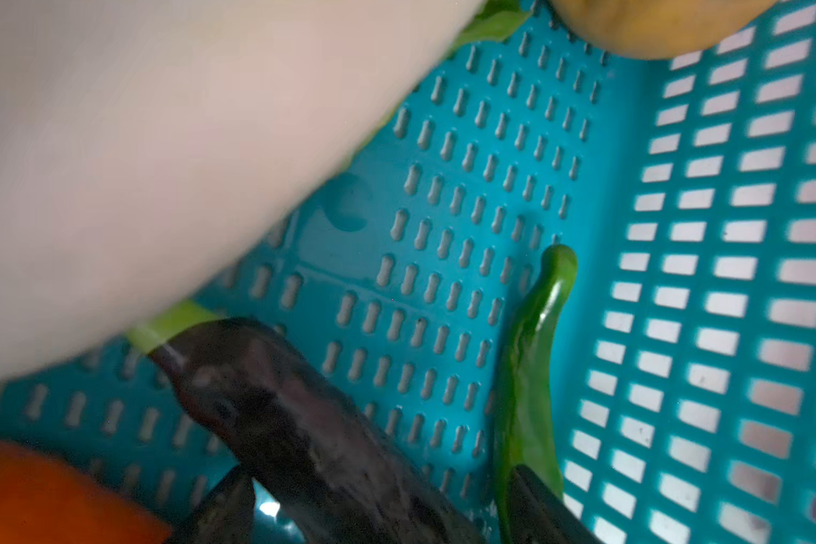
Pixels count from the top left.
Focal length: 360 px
Question: How much should the hand move in the plane at right angles to the fingers to point right at the tan potato @ (641, 13)?
A. right 8.3 cm; down 10.8 cm B. left 8.3 cm; down 10.8 cm C. right 8.3 cm; up 10.8 cm D. left 8.3 cm; up 10.8 cm
Answer: C. right 8.3 cm; up 10.8 cm

